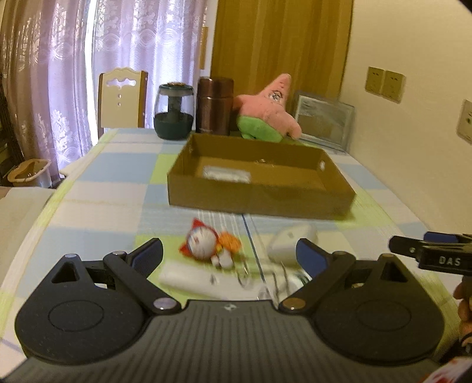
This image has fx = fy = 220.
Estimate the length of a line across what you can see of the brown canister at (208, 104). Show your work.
Real size ≈ 10.5 cm
Endpoints: (196, 104), (232, 106)
Size in pixels = √((232 - 196)² + (106 - 104)²) = 36 px
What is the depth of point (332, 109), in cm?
67.3
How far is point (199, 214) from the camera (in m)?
0.371
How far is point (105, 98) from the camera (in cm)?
114.7
